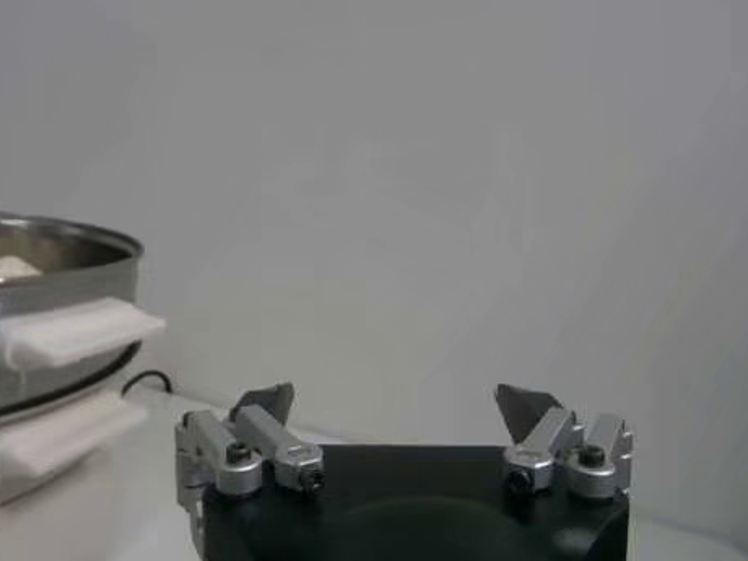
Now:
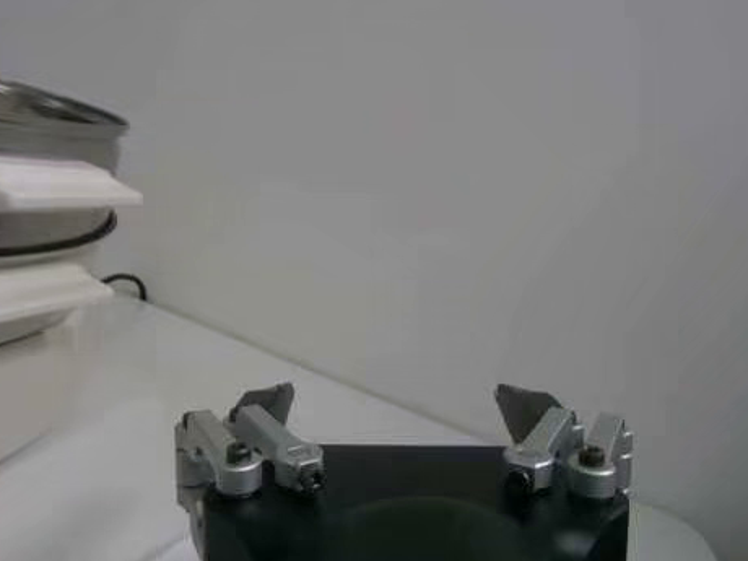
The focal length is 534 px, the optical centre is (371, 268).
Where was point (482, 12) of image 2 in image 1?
[453, 84]
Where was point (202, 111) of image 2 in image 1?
[204, 206]
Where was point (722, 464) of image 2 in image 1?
out of view
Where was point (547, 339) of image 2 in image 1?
[564, 381]
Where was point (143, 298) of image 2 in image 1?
[169, 390]
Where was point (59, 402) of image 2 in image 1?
[108, 519]
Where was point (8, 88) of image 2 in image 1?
[28, 222]
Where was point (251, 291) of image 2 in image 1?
[273, 370]
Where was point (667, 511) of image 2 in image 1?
[713, 537]
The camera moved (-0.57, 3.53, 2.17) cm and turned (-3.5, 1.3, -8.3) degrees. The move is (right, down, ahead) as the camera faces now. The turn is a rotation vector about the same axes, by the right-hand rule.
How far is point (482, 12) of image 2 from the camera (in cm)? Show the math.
Same point in image 1: (453, 84)
Lens distortion: small
With the camera's turn undone = (453, 84) rotated by (3.5, -1.3, 8.3) degrees = (471, 61)
Disparity in y = 61 - 12 = 49 px
Pixels from centre = 61 - 268 = -207 px
Depth = (focal length * move down - pixels from centre * move ahead) / disparity = (534 * 3.53 - (-207) * 2.17) / 49 = (1885.02 - (-449.19)) / 49 = 2334.21 / 49 = 47.6 cm
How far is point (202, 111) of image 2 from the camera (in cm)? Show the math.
Same point in image 1: (204, 206)
Lens distortion: small
With the camera's turn undone = (204, 206) rotated by (3.5, -1.3, 8.3) degrees = (202, 147)
Disparity in y = 147 - 111 = 36 px
Pixels from centre = 147 - 268 = -121 px
Depth = (focal length * move down - pixels from centre * move ahead) / disparity = (534 * 3.53 - (-121) * 2.17) / 36 = (1885.02 - (-262.57)) / 36 = 2147.59 / 36 = 59.7 cm
